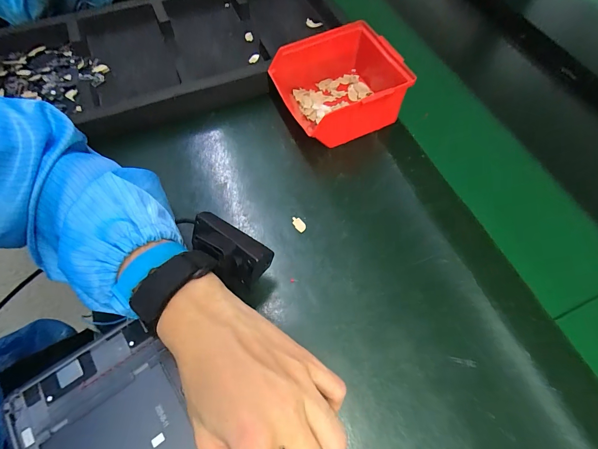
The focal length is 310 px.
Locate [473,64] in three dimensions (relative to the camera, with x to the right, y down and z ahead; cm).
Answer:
(44.4, -40.7, 79.8)

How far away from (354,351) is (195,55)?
0.454 metres

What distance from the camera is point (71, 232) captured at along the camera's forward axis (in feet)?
0.755

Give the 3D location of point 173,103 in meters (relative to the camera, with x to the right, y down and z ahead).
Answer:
(-0.151, -0.145, 0.377)

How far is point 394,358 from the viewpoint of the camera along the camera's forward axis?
0.283 m

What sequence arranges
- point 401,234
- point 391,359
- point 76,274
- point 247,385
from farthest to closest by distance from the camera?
point 401,234 → point 391,359 → point 76,274 → point 247,385

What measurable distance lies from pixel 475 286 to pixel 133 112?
1.369ft

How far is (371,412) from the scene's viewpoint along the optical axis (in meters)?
0.260

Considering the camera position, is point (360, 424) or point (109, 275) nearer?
point (109, 275)

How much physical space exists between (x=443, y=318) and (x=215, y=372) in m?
0.215

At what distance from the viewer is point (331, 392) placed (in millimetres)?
222

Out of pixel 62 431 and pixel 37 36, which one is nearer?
pixel 62 431

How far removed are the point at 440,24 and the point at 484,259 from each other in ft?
2.222

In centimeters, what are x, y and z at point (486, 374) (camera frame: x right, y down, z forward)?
(16.6, 13.2, 27.7)

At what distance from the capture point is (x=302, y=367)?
0.216m

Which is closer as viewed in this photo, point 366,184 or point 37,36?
point 366,184

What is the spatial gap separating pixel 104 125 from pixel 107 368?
0.271 meters

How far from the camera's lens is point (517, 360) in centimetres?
28.0

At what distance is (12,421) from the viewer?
0.751ft

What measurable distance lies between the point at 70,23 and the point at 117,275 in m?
0.429

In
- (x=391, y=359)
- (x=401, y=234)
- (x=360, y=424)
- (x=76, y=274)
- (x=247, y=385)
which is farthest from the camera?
(x=401, y=234)

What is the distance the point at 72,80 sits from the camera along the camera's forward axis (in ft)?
1.348

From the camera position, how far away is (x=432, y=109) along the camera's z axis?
0.424m
